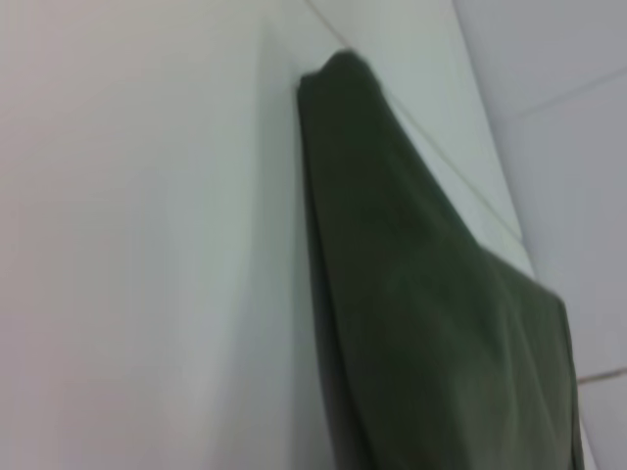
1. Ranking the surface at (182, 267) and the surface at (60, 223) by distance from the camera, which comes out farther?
The surface at (182, 267).
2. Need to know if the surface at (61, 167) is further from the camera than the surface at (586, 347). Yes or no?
No.
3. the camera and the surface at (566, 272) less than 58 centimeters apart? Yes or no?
No.
